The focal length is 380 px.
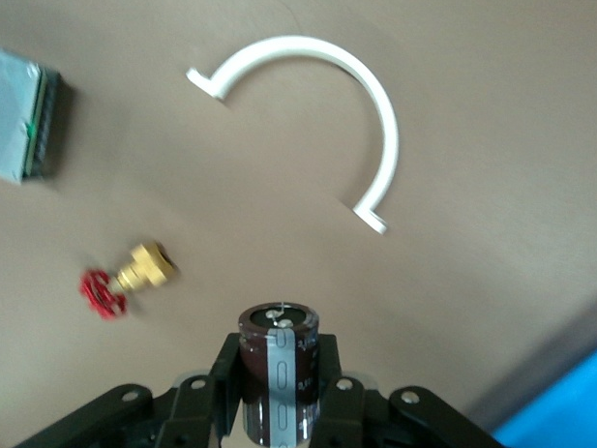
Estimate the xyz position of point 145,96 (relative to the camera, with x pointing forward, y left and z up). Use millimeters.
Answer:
(327, 133, 111)

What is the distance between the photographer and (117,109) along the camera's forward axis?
0.33 m

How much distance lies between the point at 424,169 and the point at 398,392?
0.771 ft

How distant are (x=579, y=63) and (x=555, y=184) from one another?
0.304 ft

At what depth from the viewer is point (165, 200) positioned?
34.5 centimetres

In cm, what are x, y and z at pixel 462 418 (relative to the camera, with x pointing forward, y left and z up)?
(10.0, -4.5, -5.3)

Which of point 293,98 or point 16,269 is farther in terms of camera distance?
point 16,269

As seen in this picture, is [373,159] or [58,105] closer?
[373,159]

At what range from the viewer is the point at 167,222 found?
0.35 meters

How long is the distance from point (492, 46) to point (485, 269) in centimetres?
18.2

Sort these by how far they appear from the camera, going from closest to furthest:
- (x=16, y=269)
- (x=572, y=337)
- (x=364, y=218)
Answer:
(x=364, y=218) < (x=572, y=337) < (x=16, y=269)

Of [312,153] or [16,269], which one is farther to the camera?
[16,269]

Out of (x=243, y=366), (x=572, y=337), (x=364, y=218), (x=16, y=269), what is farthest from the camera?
(x=16, y=269)

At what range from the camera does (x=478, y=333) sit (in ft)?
1.11

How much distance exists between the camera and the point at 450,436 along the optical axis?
9.2 cm

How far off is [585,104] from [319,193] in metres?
0.22

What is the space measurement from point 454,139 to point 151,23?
10.60 inches

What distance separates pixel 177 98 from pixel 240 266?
15.9 centimetres

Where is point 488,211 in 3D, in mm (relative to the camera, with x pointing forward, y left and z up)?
(314, -161, 11)

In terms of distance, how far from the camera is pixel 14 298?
0.39m

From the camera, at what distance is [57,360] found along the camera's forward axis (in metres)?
0.40

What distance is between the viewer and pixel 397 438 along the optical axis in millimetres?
104

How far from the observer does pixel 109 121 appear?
33.5cm
